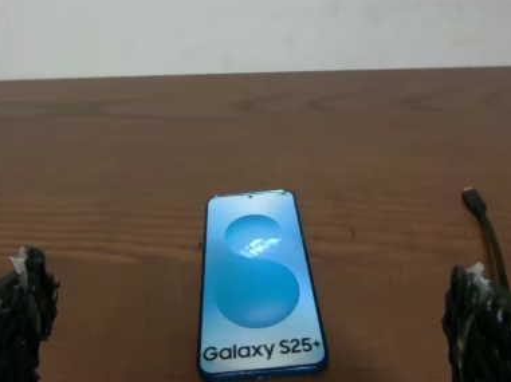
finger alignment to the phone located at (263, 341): 1 centimetre right, 14 centimetres down
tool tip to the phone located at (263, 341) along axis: 11 centimetres
